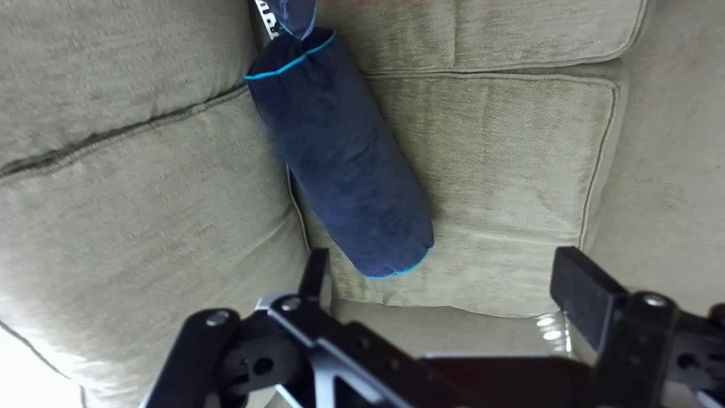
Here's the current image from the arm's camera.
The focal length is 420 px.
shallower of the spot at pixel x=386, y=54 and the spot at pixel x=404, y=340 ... The spot at pixel x=386, y=54.
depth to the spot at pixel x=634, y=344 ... 9.1 centimeters.
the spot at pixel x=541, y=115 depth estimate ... 65.2 centimeters.
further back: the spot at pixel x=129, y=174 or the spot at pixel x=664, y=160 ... The spot at pixel x=664, y=160.
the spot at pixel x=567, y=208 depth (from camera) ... 73.0 centimeters.
